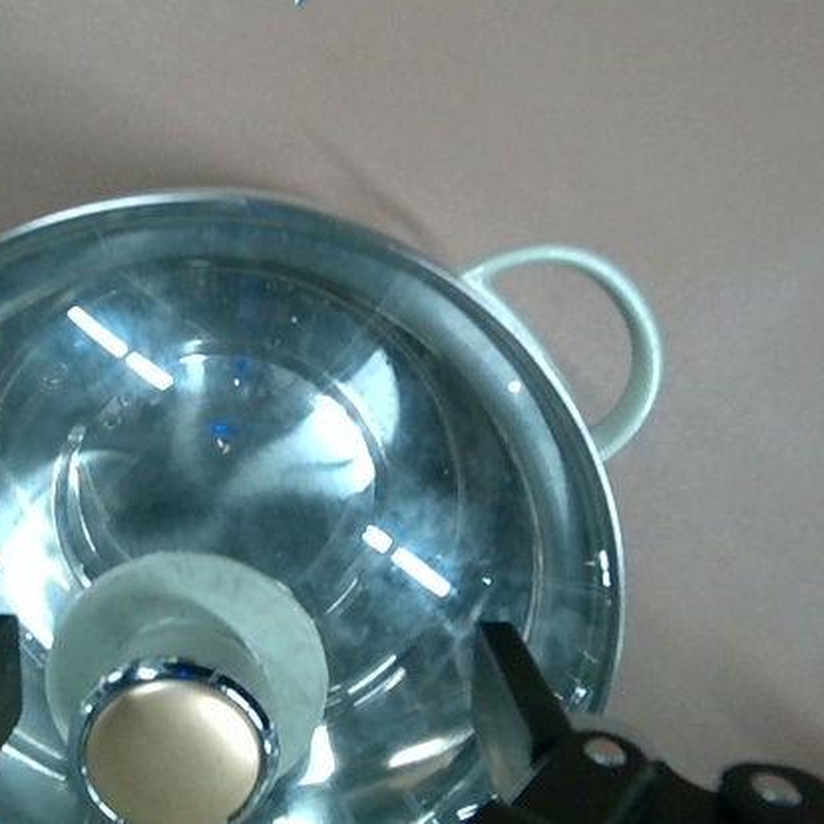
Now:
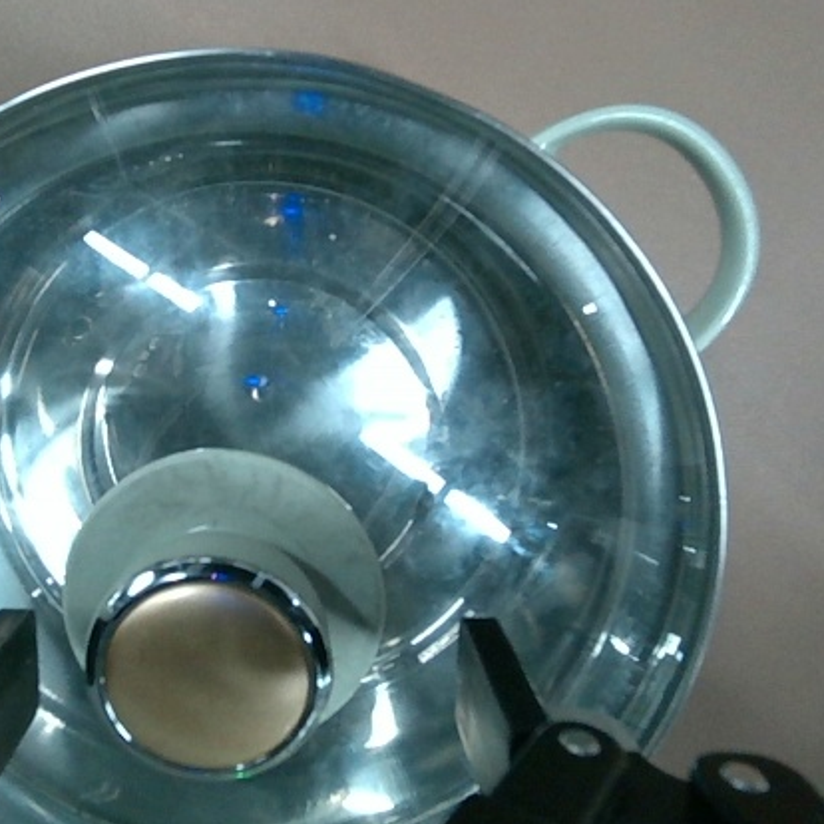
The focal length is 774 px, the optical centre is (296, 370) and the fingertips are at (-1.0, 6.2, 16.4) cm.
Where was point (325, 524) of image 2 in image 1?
[277, 618]
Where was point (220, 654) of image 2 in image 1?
[185, 741]
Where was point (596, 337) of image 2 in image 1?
[519, 442]
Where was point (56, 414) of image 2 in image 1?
[31, 484]
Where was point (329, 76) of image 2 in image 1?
[294, 220]
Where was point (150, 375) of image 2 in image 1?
[120, 441]
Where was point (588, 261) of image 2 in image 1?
[514, 382]
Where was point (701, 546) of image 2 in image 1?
[606, 608]
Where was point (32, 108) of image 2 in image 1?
[34, 235]
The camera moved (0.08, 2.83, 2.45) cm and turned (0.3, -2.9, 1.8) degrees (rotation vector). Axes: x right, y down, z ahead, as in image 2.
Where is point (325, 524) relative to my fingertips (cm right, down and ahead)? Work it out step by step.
In image 1: (277, 618)
Lens distortion: small
Corrected for the turn = (277, 618) rotated by (-0.3, 2.9, -1.8) degrees = (324, 622)
Shift in y = 622 - 524 = 98 px
Pixels from centre = 622 - 370 = 252 px
Depth = (focal length * move down - pixels from centre * move ahead) / shift = (774 * 2.83 - 252 * 2.45) / 98 = (2190.42 - 617.4) / 98 = 1573.02 / 98 = 16.1 cm
Right of the camera = (x - centre x) * depth / focal length = (325 - 296) * 16.1 / 774 = 0.6 cm
Down from the camera = (y - centre y) * depth / focal length = (524 - 370) * 16.1 / 774 = 3.2 cm
From the fingertips = (right, down, depth) - fingertips = (0.6, 3.2, 16.1) - (-1.0, 6.2, 16.4) = (1.6, -3.0, -0.3) cm
Between the fingers? no
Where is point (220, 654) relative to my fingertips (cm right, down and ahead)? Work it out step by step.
In image 1: (185, 741)
Lens distortion: small
Corrected for the turn = (185, 741) rotated by (-0.3, 2.9, -1.8) degrees = (236, 747)
Shift in y = 747 - 654 = 93 px
Pixels from centre = 747 - 370 = 377 px
Depth = (focal length * move down - pixels from centre * move ahead) / shift = (774 * 2.83 - 377 * 2.45) / 93 = (2190.42 - 923.65) / 93 = 1266.77 / 93 = 13.6 cm
Right of the camera = (x - centre x) * depth / focal length = (220 - 296) * 13.6 / 774 = -1.3 cm
Down from the camera = (y - centre y) * depth / focal length = (654 - 370) * 13.6 / 774 = 5.0 cm
From the fingertips = (right, down, depth) - fingertips = (-1.3, 5.0, 13.6) - (-1.0, 6.2, 16.4) = (-0.3, -1.2, -2.8) cm
Between the fingers? maybe
